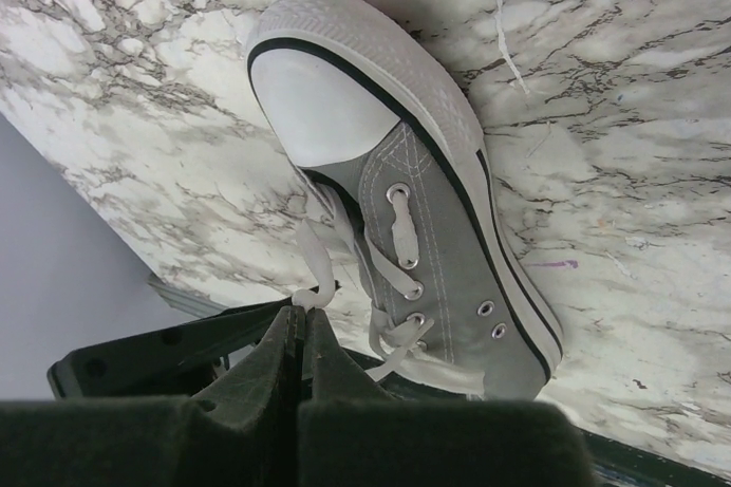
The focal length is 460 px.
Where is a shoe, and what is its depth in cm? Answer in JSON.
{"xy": [369, 113], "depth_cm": 16.4}
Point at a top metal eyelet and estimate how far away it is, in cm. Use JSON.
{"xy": [400, 187], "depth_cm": 18.0}
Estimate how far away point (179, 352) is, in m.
0.198
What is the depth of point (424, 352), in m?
0.223
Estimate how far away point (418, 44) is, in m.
0.164
